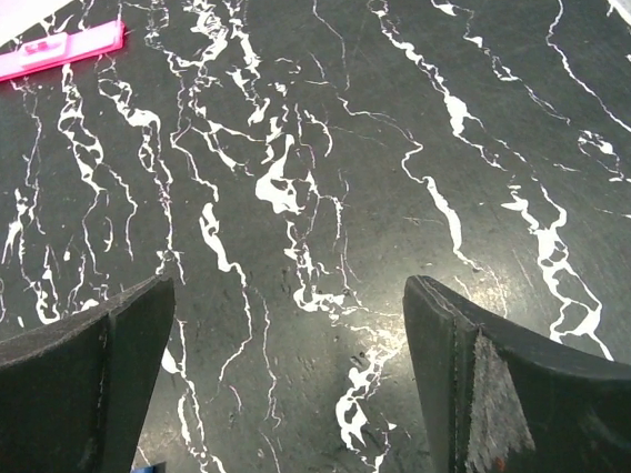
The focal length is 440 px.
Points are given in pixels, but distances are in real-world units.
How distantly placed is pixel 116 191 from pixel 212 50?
0.441 feet

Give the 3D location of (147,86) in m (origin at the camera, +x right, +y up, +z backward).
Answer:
(-0.138, 0.123, -0.354)

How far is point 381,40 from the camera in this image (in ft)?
0.993

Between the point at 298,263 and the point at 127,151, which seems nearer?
the point at 298,263

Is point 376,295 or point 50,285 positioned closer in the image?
point 376,295

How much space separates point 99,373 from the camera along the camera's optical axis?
0.302 ft

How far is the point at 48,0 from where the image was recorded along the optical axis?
0.419m

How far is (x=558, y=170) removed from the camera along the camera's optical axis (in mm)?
246

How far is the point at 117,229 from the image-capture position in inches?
12.70

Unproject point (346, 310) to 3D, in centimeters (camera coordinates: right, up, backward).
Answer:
(1.8, -4.3, -25.8)

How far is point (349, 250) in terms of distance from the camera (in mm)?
268

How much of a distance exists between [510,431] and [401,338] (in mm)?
172

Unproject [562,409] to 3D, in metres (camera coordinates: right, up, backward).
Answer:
(0.034, -0.024, -0.060)

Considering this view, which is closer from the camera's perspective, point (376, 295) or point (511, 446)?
point (511, 446)

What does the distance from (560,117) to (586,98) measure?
18 millimetres

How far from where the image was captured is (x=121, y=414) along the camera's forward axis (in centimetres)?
10.3

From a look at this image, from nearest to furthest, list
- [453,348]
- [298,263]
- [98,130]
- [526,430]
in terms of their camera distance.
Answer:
[526,430] < [453,348] < [298,263] < [98,130]

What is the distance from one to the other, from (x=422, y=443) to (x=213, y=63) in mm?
301

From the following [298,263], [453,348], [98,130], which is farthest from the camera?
[98,130]

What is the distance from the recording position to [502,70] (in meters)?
0.272

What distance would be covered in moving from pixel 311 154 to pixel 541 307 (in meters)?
0.165

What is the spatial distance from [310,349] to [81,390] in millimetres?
182

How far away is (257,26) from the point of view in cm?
33.8
